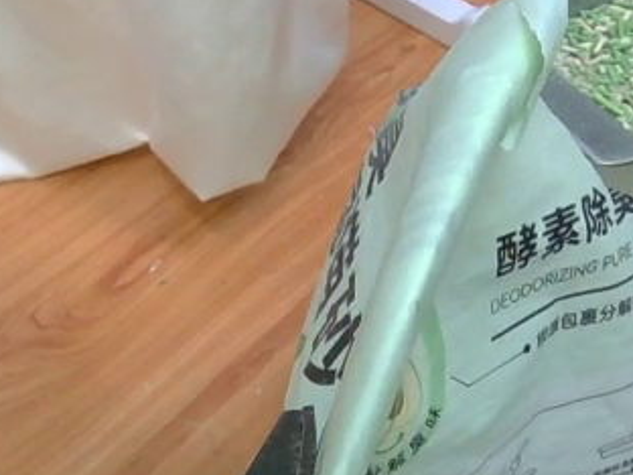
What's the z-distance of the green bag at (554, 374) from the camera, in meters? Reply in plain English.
The z-distance from the camera to the green bag at (554, 374) is 0.206 meters.
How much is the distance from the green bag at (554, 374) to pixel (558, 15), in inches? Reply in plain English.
The green bag at (554, 374) and pixel (558, 15) are 3.9 inches apart.
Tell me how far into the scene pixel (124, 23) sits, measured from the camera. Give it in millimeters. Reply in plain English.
The estimated depth of pixel (124, 23) from the camera is 429 millimeters.
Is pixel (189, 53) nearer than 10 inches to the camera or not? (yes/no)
No
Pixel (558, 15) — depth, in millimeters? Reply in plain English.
The distance from the camera to pixel (558, 15) is 142 millimeters.
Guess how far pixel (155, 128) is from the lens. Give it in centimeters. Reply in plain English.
Pixel (155, 128) sits 44.9 centimeters from the camera.
